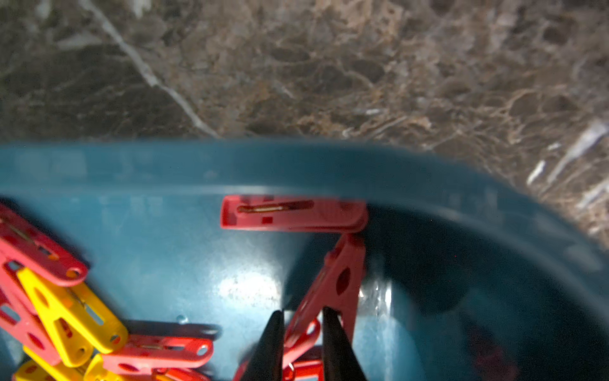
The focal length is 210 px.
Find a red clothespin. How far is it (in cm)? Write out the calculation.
Location: (269, 213)
Opposite edges: (293, 231), (294, 197)
Span in pixels = √((294 − 293)² + (231 − 197)²) = 34 px
Real span ≈ 1.2 cm
Depth = focal length × real span ÷ span in pixels = 210 × 1.2 ÷ 34 = 7.4 cm
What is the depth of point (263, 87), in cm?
8.4
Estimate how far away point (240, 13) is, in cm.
7.9
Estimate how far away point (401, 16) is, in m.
0.074
